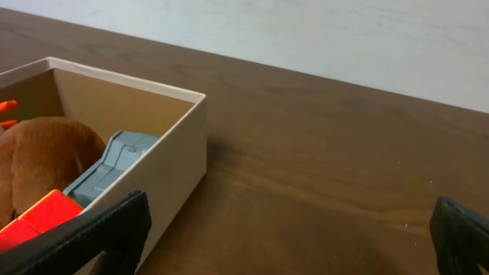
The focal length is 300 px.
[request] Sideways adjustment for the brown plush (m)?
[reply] Roughly 0.18 m to the left.
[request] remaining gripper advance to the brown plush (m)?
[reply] Estimated 0.12 m.
